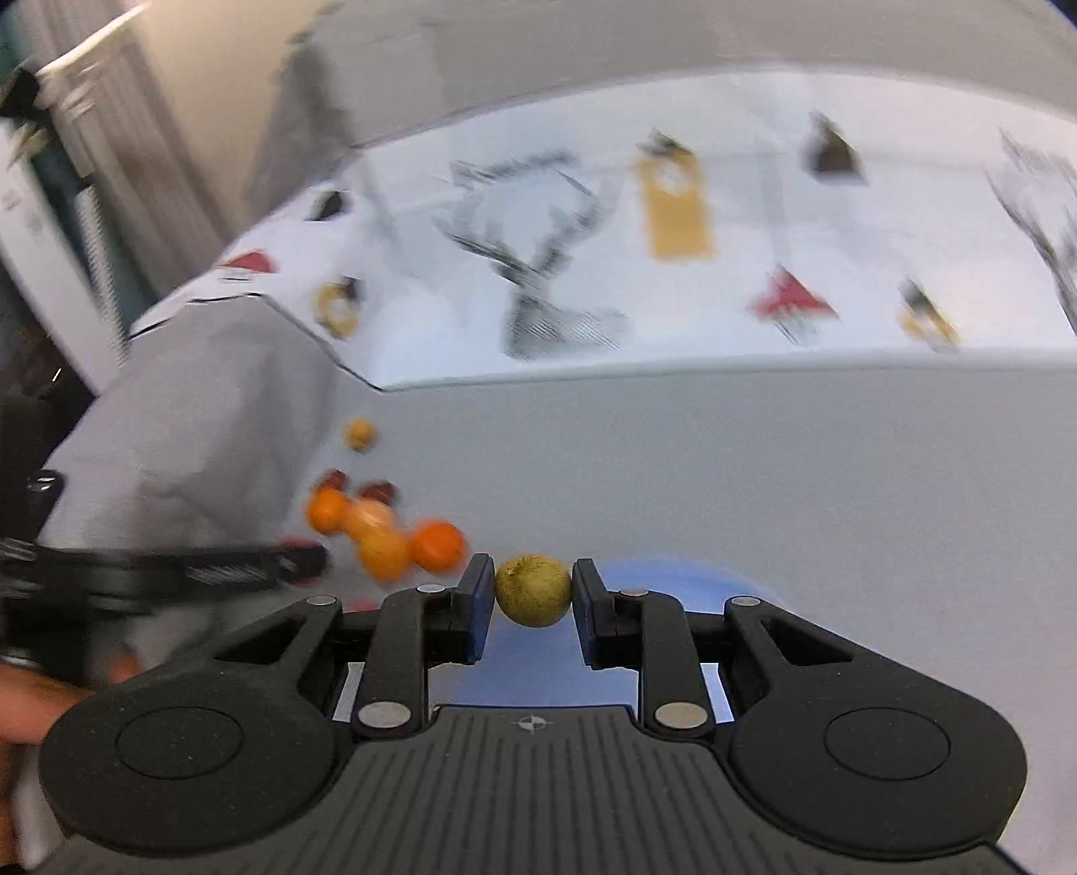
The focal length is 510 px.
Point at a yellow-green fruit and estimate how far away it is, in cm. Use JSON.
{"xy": [534, 589], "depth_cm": 13.1}
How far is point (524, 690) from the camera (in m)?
0.258
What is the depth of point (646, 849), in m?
0.036
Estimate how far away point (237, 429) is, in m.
0.368
